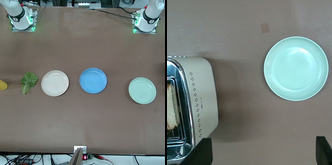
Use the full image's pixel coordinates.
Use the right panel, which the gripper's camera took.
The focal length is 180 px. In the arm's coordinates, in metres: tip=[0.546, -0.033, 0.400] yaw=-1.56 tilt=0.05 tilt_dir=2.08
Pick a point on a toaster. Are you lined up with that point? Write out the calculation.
Toaster: at (199, 95)
Going straight down, the gripper lands at: (278, 79)
Error right in the picture ≈ -0.201 m
Error up in the picture ≈ -0.021 m
Picture right, in the arm's axes = (cos(yaw), sin(yaw)) = (cos(-1.56), sin(-1.56)) = (0.011, -1.000)
Picture up, in the arm's axes = (-sin(yaw), cos(yaw)) = (1.000, 0.011)
Move = error right × picture right + error up × picture up = -0.201 × (0.011, -1.000) + (-0.021) × (1.000, 0.011) = (-0.023, 0.201) m
New position = tip + move = (0.546, -0.033) + (-0.023, 0.201) = (0.523, 0.168) m
Length of the move = √((-0.023)² + 0.201²) = 0.202 m
Lined up (within 0.02 m)? 0.202 ≥ 0.02, so no
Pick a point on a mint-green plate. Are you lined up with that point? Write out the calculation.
Mint-green plate: at (296, 68)
Going straight down, the gripper lands at: (278, 79)
Error right in the picture ≈ 0.058 m
Error up in the picture ≈ 0.034 m
Picture right, in the arm's axes = (cos(yaw), sin(yaw)) = (cos(-1.56), sin(-1.56)) = (0.011, -1.000)
Picture up, in the arm's axes = (-sin(yaw), cos(yaw)) = (1.000, 0.011)
Move = error right × picture right + error up × picture up = 0.058 × (0.011, -1.000) + 0.034 × (1.000, 0.011) = (0.035, -0.058) m
New position = tip + move = (0.546, -0.033) + (0.035, -0.058) = (0.581, -0.091) m
Length of the move = √(0.035² + (-0.058)²) = 0.068 m
Lined up (within 0.02 m)? 0.068 ≥ 0.02, so no
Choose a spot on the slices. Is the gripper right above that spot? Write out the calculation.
Slices: at (168, 107)
Going straight down, the gripper lands at: (278, 79)
Error right in the picture ≈ -0.230 m
Error up in the picture ≈ -0.028 m
Picture right, in the arm's axes = (cos(yaw), sin(yaw)) = (cos(-1.56), sin(-1.56)) = (0.011, -1.000)
Picture up, in the arm's axes = (-sin(yaw), cos(yaw)) = (1.000, 0.011)
Move = error right × picture right + error up × picture up = -0.230 × (0.011, -1.000) + (-0.028) × (1.000, 0.011) = (-0.031, 0.230) m
New position = tip + move = (0.546, -0.033) + (-0.031, 0.230) = (0.515, 0.197) m
Length of the move = √((-0.031)² + 0.230²) = 0.232 m
Lined up (within 0.02 m)? 0.232 ≥ 0.02, so no
